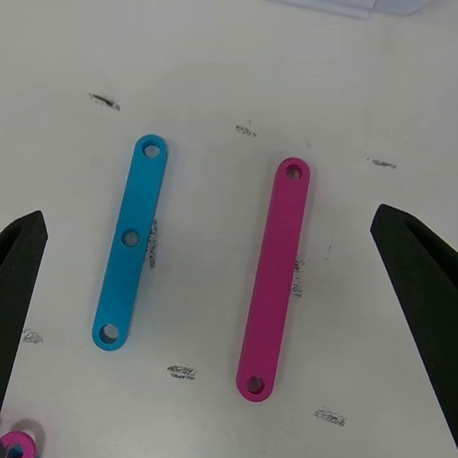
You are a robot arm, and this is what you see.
Determine the physical width of the loose pink bar at (275, 279).
=> 2.0 cm, roughly.
Before I go further, how long is the loose pink bar at (275, 279)?
=> That's around 12.8 cm.
Tell me how far into the scene the loose blue bar at (130, 241) sits, measured from the camera.
=> Maybe 23.0 cm.
